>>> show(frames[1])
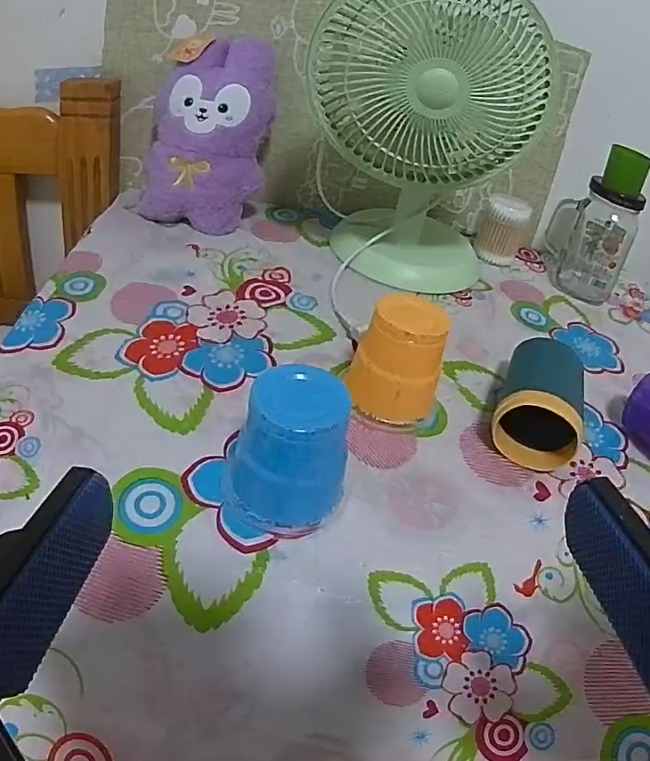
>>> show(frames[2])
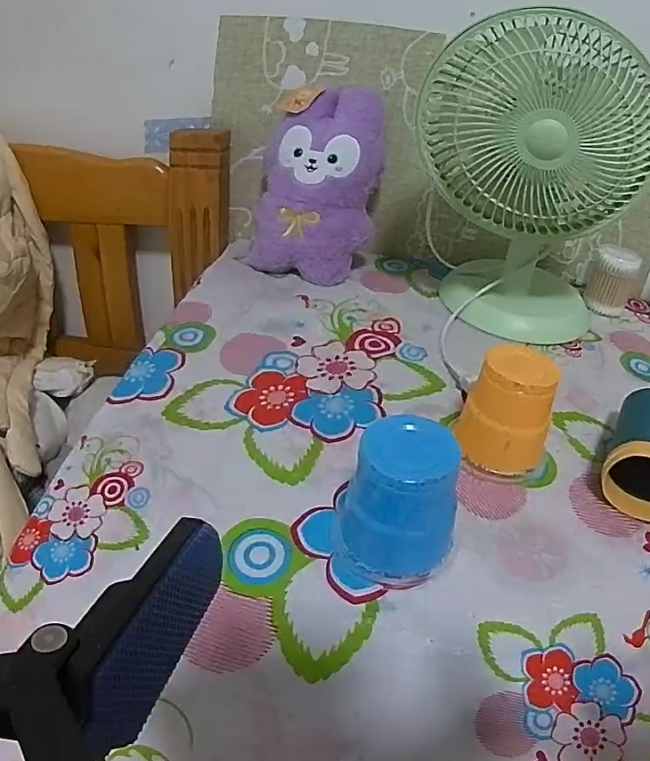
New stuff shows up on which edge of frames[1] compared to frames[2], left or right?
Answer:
right
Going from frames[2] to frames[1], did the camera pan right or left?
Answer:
right
